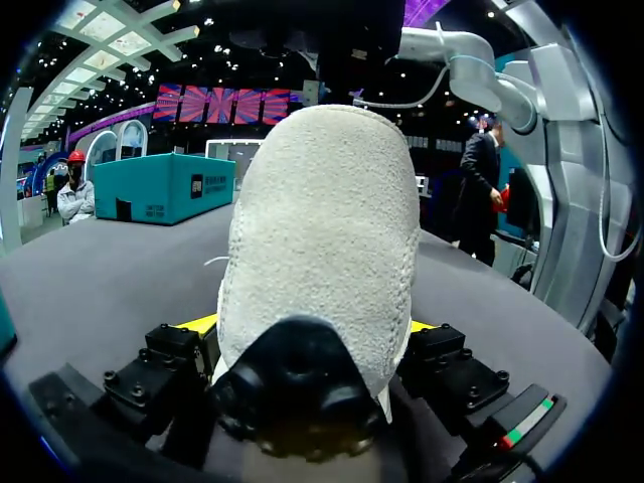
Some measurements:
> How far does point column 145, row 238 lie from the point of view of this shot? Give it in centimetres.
26.9 cm
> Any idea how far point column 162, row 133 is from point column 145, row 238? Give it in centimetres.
580.7 cm
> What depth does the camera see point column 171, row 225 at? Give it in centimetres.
35.4 cm
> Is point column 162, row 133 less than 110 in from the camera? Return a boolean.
False
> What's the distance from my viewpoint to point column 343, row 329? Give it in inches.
2.1 in
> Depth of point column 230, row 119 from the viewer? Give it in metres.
4.502 m
